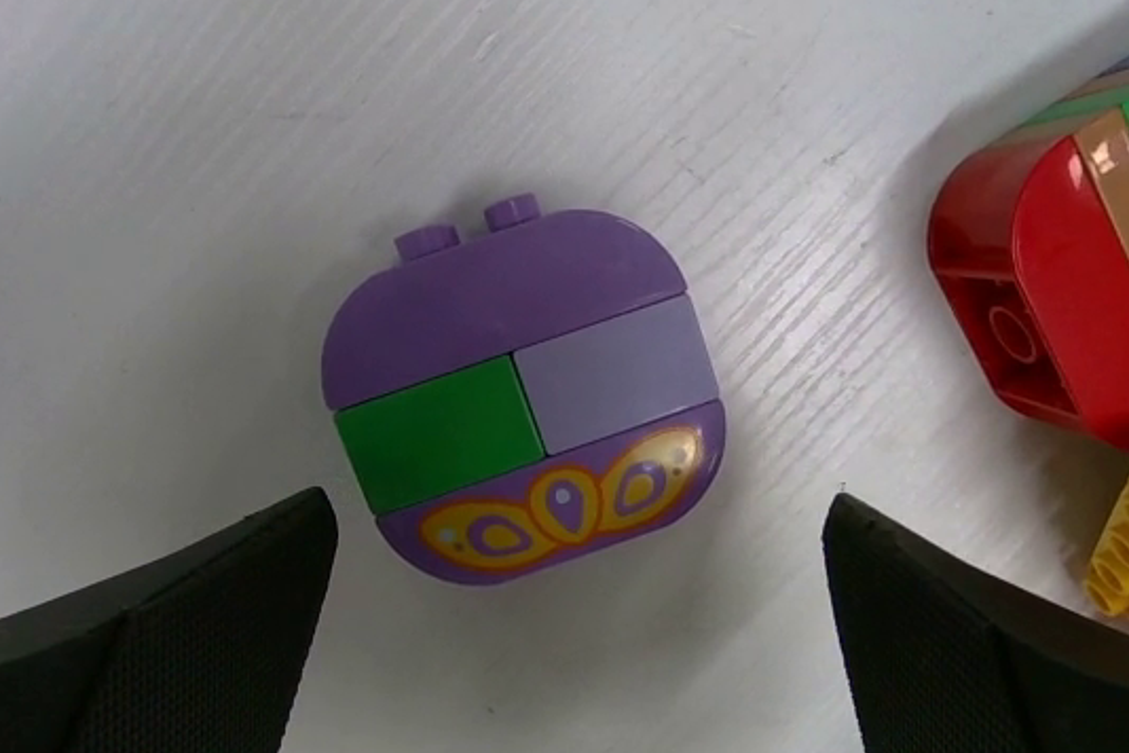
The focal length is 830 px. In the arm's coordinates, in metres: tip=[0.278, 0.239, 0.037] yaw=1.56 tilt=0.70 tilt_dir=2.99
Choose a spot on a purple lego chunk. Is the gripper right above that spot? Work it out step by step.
Purple lego chunk: pixel (521, 396)
Spot straight below the gripper: (574, 510)
Gap right in the image ≈ -0.009 m
Gap up in the image ≈ 0.022 m
Image right, in the arm's axes = (cos(yaw), sin(yaw)) = (cos(1.56), sin(1.56)) = (0.011, 1.000)
Image up, in the arm's axes = (-sin(yaw), cos(yaw)) = (-1.000, 0.011)
Move = gap right · image right + gap up · image up = -0.009 · (0.011, 1.000) + 0.022 · (-1.000, 0.011) = (-0.022, -0.009) m
New position = tip + move = (0.278, 0.239) + (-0.022, -0.009) = (0.256, 0.230) m
Distance to move = √((-0.022)² + (-0.009)²) = 0.024 m
Lined up (within 0.02 m)? 0.024 ≥ 0.02, so no
